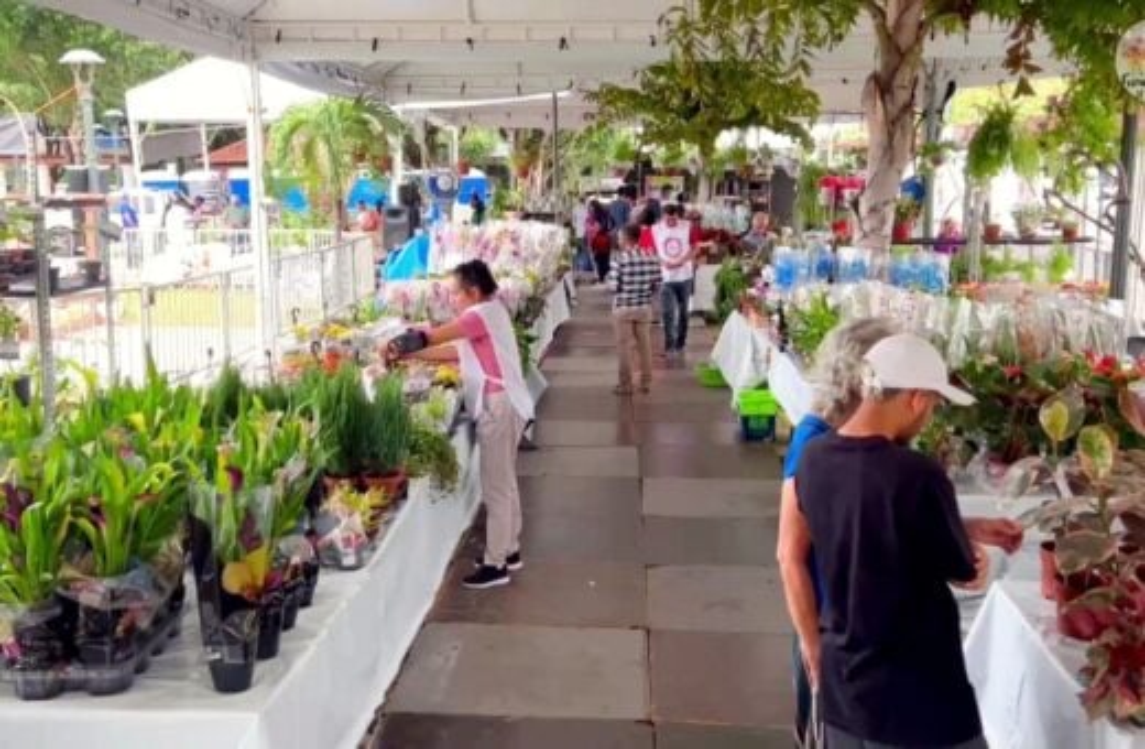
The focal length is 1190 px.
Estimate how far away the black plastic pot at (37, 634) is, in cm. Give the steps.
Opposite edges: (47, 599), (47, 670)
True size ~ 14.4 cm
Apparent size = 670 - 599 = 71 px
Distance from the camera = focal length * true size / apparent size = 1190 * 14.4 / 71 = 241.4 cm
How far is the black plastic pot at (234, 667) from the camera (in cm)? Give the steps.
Opposite edges: (234, 641), (234, 693)
True size ~ 10.8 cm
Apparent size = 693 - 641 = 52 px
Distance from the camera = focal length * true size / apparent size = 1190 * 10.8 / 52 = 247.2 cm
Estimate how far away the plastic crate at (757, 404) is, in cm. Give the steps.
Opposite edges: (735, 402), (776, 402)
True size ~ 28.5 cm
Apparent size = 776 - 735 = 41 px
Distance from the camera = focal length * true size / apparent size = 1190 * 28.5 / 41 = 827.2 cm
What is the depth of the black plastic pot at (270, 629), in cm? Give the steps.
Opposite edges: (272, 593), (268, 659)
True size ~ 14.5 cm
Apparent size = sqrt((272 - 268)**2 + (659 - 593)**2) = 66 px
Distance from the camera = focal length * true size / apparent size = 1190 * 14.5 / 66 = 261.4 cm
